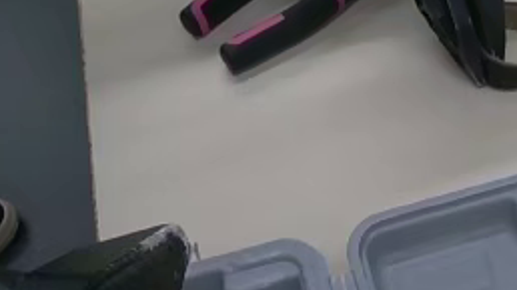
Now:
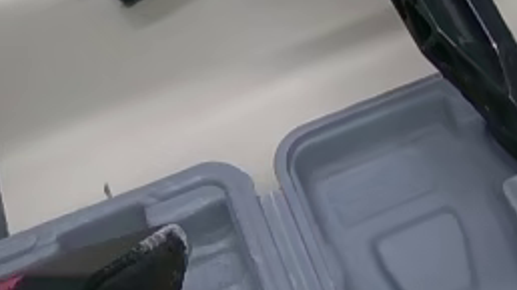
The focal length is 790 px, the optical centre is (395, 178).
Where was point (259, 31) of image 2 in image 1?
[348, 111]
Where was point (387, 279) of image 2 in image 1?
out of view
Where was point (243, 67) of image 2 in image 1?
[329, 144]
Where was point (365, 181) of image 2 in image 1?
[432, 271]
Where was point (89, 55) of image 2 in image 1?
[189, 116]
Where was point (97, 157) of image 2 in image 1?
[186, 215]
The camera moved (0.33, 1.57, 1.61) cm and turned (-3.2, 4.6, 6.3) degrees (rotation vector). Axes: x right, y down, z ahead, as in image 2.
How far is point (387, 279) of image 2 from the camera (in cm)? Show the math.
In image 1: out of view, so can't triangulate
Estimated depth ≈ 23.7 cm
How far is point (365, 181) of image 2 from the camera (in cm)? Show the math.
In image 1: (432, 271)
Lens distortion: small
With the camera's turn undone = (432, 271) rotated by (3.2, -4.6, -6.3) degrees = (376, 225)
Parallax in y = 225 - 181 = 44 px
Pixels from centre = 225 - 178 = 47 px
Depth = (focal length * move down - pixels from centre * move ahead) / parallax = (790 * 1.57 - 47 * 1.61) / 44 = (1240.3 - 75.67) / 44 = 1164.63 / 44 = 26.5 cm
